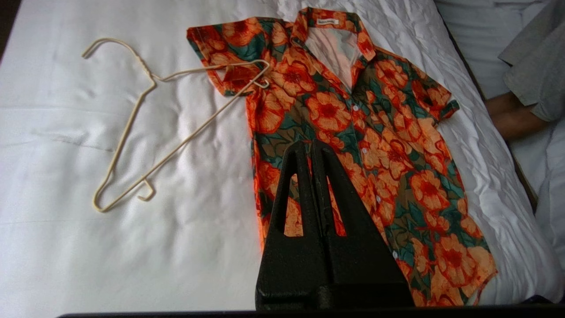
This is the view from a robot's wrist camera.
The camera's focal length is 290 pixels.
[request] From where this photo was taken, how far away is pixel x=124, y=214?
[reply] 372 mm
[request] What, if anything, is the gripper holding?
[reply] It does not appear to be holding anything.
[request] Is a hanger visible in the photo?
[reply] Yes, one is visible.
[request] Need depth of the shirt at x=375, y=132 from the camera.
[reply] 620 mm
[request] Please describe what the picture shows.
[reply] A black gripper is positioned over a white quilted surface on which a short-sleeved garment with an orange, red and green floral print lies beside a cream-coloured hanger, with part of a person's arm visible at the right.
